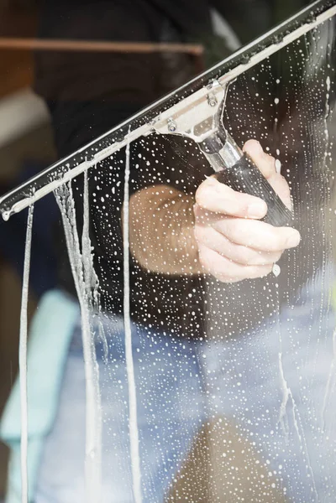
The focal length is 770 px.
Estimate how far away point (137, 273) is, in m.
0.702
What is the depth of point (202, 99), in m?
0.636
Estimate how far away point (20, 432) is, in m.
0.780
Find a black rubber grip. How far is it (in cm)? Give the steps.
Position in the image: (256, 188)
Edges: (233, 166), (291, 224)
Span in pixels = sqrt((291 - 233)^2 + (224 - 166)^2) = 82 px
Actual span: about 6.8 cm
Depth = focal length * actual span / span in pixels = 770 * 6.8 / 82 = 63.9 cm
